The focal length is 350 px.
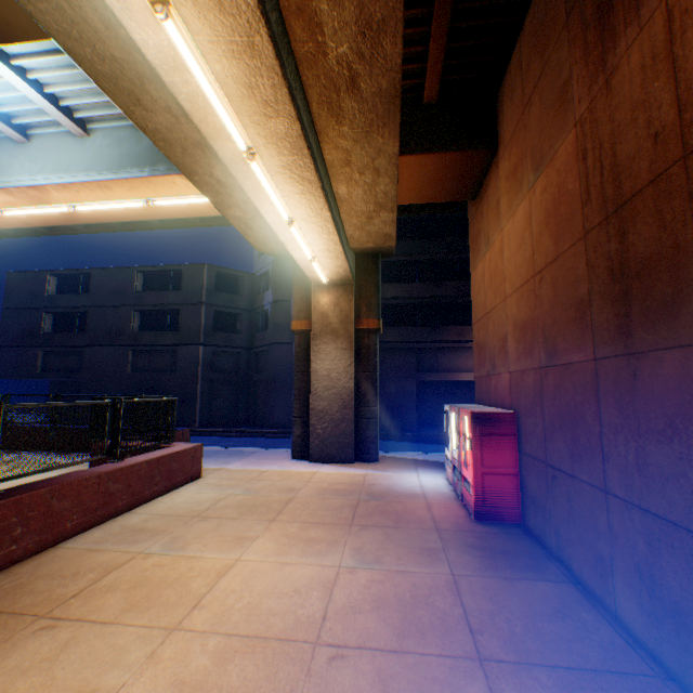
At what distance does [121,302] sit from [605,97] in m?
29.6

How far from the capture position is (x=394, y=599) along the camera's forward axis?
4059 mm

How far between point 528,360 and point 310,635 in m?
5.07

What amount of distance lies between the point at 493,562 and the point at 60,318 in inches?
1328

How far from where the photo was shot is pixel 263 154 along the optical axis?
5.59 m

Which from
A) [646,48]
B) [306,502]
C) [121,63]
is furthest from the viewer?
[306,502]

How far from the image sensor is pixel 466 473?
7.18 m

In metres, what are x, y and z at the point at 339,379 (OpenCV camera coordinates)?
(-0.24, 1.13, 11.80)

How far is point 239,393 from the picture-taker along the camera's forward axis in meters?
26.1

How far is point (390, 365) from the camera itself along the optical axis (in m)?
23.2

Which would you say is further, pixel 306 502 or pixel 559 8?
pixel 306 502

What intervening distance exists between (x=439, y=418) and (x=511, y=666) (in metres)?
23.0

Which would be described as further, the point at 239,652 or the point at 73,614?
the point at 73,614

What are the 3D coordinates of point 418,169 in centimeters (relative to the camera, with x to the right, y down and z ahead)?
(172, -423, 827)

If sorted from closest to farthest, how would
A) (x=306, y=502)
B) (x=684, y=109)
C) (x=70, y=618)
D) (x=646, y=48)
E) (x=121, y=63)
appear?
1. (x=684, y=109)
2. (x=646, y=48)
3. (x=70, y=618)
4. (x=121, y=63)
5. (x=306, y=502)

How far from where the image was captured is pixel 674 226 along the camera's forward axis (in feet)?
9.53

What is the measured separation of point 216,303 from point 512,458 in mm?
23582

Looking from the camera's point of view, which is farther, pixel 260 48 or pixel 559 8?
pixel 559 8

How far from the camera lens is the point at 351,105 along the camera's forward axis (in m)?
5.38

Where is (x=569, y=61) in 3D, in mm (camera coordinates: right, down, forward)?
(2925, -3751, 4555)

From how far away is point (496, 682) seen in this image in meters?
2.91

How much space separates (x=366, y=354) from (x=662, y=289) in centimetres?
941

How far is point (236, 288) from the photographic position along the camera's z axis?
2734 cm
